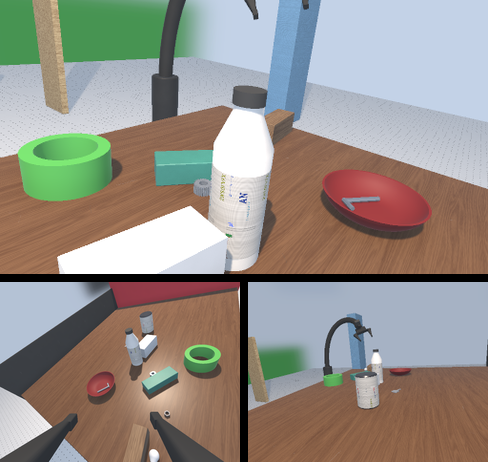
Please determine how far apart the bottle at pixel 133,347 and the spot at 126,439 are.
Options: 24 inches | 4 inches | 7 inches | 13 inches
13 inches
Which lies at a shorter distance from the camera: the bottle at pixel 133,347 or the block at pixel 137,444?
Options: the block | the bottle
the block
20 inches: is the bulb at pixel 153,455 farther than that from the camera?
Options: Yes | No
No
